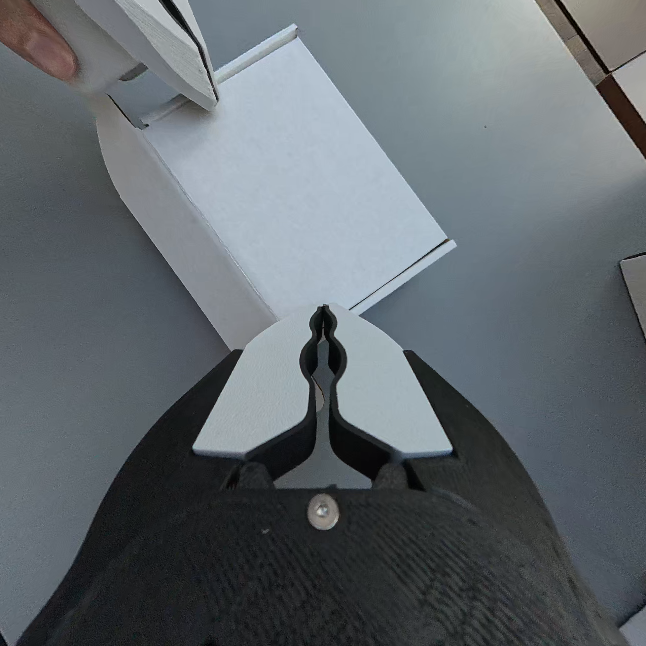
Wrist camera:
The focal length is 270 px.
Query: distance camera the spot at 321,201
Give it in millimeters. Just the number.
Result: 150
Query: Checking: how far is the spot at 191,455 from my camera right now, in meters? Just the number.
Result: 0.063
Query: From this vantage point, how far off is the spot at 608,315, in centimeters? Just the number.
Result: 21.3
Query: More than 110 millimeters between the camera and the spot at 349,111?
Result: yes
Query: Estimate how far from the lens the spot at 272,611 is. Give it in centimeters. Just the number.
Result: 3.9
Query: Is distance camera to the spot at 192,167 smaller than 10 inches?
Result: yes
